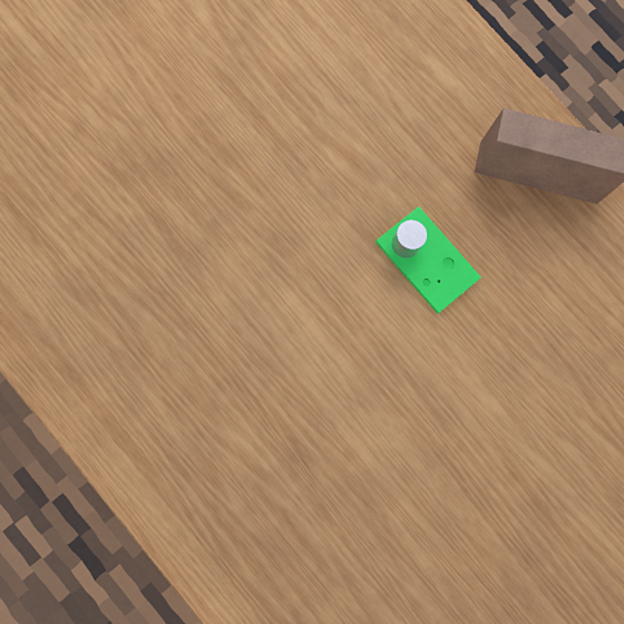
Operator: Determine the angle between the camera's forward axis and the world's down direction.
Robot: 13 deg.
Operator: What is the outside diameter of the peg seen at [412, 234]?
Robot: 4 cm.
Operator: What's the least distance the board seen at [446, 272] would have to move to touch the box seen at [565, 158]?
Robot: 9 cm.
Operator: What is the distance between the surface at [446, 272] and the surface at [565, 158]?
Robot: 20 cm.
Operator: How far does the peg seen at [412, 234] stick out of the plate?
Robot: 4 cm.
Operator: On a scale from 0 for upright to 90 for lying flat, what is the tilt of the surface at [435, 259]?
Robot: 90 deg.
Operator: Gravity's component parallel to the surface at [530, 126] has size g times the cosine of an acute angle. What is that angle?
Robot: 90 deg.
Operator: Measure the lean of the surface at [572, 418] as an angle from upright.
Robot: 90 deg.
